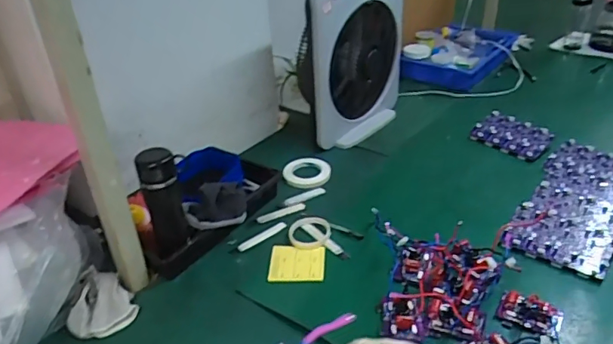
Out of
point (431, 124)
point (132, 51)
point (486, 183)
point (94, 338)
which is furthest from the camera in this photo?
point (132, 51)

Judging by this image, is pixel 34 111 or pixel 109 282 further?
pixel 34 111

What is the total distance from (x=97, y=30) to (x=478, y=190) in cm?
139.0

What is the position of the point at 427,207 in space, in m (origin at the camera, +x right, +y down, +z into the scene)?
(0.309, 0.092, 1.264)

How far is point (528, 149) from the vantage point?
4.281 ft

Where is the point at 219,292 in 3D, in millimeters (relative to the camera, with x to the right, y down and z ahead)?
(-167, 231, 951)

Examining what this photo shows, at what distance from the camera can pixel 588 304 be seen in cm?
88.0

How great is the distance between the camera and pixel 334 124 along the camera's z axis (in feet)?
4.66

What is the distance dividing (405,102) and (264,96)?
46.0 centimetres

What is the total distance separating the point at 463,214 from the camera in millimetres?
1276

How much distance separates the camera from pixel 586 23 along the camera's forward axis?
202.4cm

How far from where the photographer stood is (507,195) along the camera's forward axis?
1.25m

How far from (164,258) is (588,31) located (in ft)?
6.36

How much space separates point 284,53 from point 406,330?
130.9 cm

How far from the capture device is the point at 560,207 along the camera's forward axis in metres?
1.07

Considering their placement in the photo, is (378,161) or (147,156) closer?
(147,156)

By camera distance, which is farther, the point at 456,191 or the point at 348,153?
the point at 348,153

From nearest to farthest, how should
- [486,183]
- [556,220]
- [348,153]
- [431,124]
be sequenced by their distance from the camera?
[556,220]
[486,183]
[348,153]
[431,124]

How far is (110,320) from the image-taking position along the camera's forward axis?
0.89m

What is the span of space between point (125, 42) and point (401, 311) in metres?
1.43

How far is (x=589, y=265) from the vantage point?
94.9 centimetres

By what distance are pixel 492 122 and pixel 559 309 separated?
65.4 centimetres

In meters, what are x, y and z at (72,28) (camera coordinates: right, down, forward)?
(-0.325, -0.199, 0.687)
